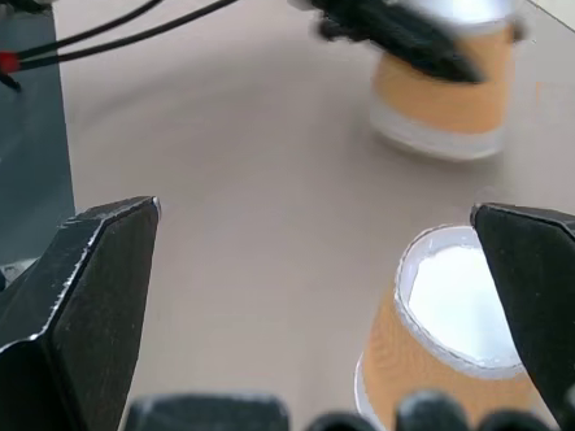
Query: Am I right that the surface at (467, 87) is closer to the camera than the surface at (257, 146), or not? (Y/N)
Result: Y
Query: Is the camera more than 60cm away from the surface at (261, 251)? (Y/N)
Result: N
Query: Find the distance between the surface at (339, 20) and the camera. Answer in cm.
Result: ~26.4cm
